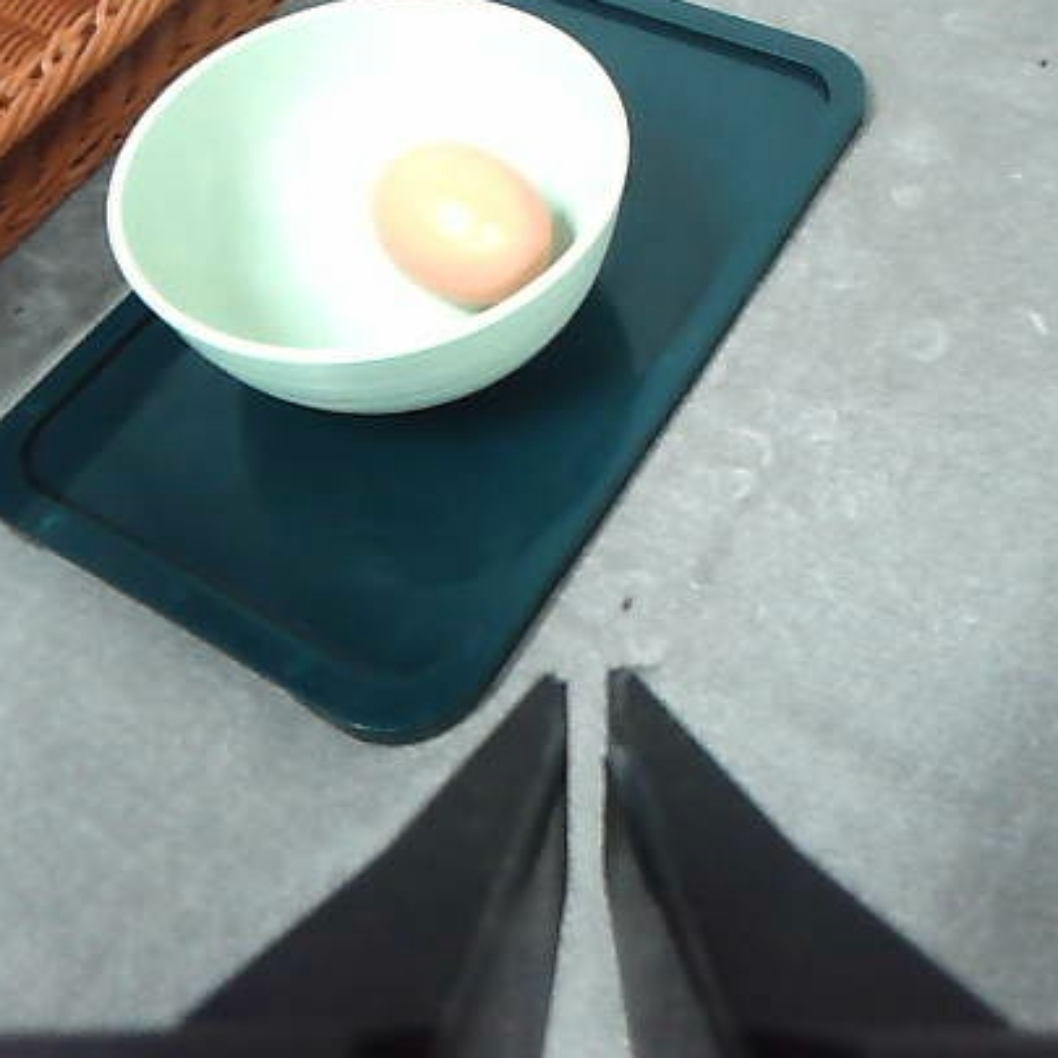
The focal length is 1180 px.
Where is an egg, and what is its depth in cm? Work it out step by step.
Pixel: (466, 225)
Endpoints: (408, 274), (515, 167)
Size in the image = √((515 − 408)² + (274 − 167)²) = 151 px
True size ≈ 4.2 cm
Depth = focal length × true size / size in the image = 1180 × 4.2 / 151 = 32.8 cm
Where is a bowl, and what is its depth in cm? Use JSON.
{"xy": [288, 197], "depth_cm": 35.0}
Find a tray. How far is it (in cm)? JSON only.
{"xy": [722, 147], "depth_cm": 38.0}
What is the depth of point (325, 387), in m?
0.283
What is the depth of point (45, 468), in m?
0.331
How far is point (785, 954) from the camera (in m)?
0.074
